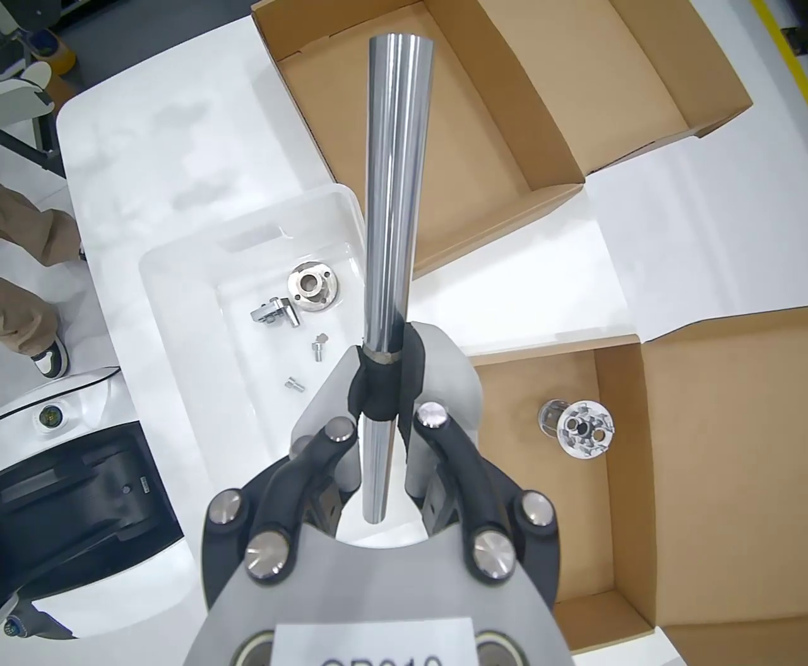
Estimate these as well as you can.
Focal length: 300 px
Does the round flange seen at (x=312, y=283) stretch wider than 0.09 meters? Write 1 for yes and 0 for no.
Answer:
0
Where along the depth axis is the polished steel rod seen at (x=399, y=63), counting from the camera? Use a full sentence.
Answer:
The camera sees the polished steel rod seen at (x=399, y=63) at a depth of 7.3 centimeters.
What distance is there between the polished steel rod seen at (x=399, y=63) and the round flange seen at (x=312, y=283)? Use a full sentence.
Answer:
The straight-line distance between the polished steel rod seen at (x=399, y=63) and the round flange seen at (x=312, y=283) is 29.2 centimeters.
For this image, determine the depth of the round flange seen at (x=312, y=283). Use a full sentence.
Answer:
From the viewpoint of this photo, the round flange seen at (x=312, y=283) is 34.8 centimeters away.
